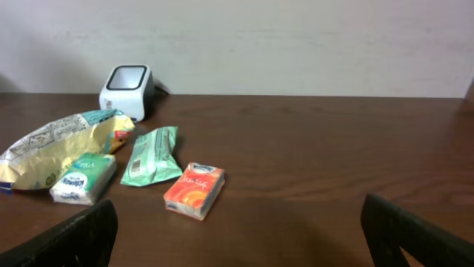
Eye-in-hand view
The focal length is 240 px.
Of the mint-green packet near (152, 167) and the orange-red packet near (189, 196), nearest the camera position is the orange-red packet.
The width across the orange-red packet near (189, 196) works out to 5.2cm.
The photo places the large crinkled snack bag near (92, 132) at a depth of 35.7cm.
